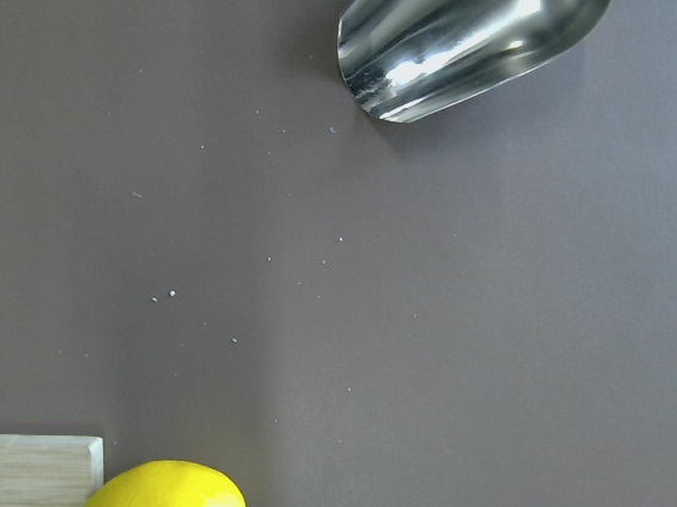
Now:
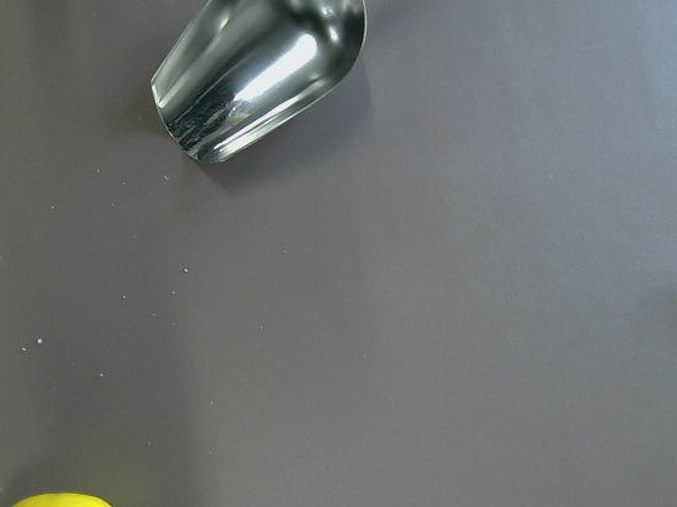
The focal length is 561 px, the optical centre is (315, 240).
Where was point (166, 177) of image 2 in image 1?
[332, 130]
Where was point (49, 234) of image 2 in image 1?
[195, 177]
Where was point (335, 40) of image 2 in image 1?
out of view
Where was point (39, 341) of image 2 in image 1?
[172, 293]
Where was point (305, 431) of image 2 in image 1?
[447, 435]
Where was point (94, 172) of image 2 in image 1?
[252, 114]
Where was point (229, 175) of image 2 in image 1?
[405, 137]
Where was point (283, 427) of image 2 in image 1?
[424, 427]
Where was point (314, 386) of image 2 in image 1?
[466, 389]
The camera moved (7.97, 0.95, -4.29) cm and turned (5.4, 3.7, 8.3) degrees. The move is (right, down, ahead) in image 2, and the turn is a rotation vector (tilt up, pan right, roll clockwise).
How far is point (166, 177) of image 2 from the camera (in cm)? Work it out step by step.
In image 1: (332, 130)
Lens distortion: small
Without the rotation = (332, 130) rotated by (-5.4, -3.7, -8.3) degrees = (284, 185)
Disparity in x = 284 − 166 = 118 px
Pixels from centre = 284 − 315 = -31 px
Depth = (focal length × move right − pixels from centre × move ahead) / disparity = (561 × 7.97 − (-31) × (-4.29)) / 118 = (4471.17 − 132.99) / 118 = 4338.18 / 118 = 36.8 cm
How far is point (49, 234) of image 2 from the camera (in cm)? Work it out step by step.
In image 1: (195, 177)
Lens distortion: small
Without the rotation = (195, 177) rotated by (-5.4, -3.7, -8.3) degrees = (153, 250)
Disparity in x = 153 − 49 = 104 px
Pixels from centre = 153 − 315 = -162 px
Depth = (focal length × move right − pixels from centre × move ahead) / disparity = (561 × 7.97 − (-162) × (-4.29)) / 104 = (4471.17 − 694.98) / 104 = 3776.19 / 104 = 36.3 cm
